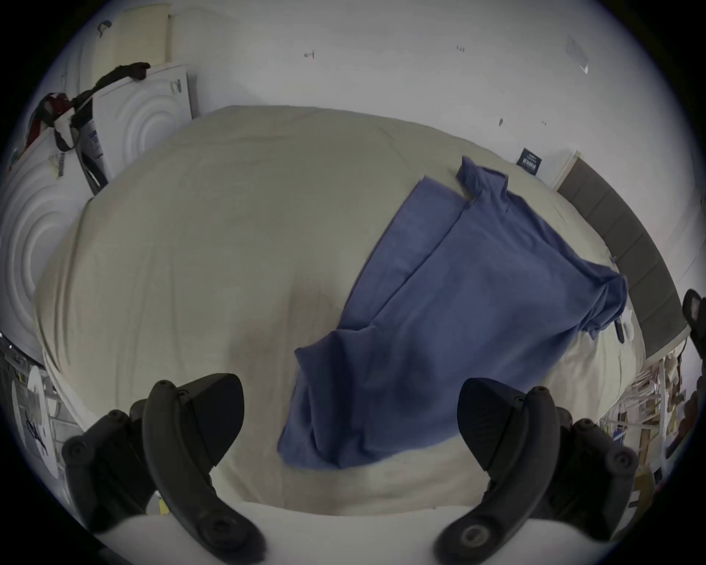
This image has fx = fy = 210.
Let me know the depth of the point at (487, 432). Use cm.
It's about 5.5 cm away.
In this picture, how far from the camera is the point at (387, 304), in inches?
Roughly 7.4 in.
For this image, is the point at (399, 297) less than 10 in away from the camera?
yes
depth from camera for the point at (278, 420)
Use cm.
12.5 cm or so.
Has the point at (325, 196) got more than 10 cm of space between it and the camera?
yes
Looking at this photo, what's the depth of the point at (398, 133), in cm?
Roughly 53.1 cm from the viewpoint.
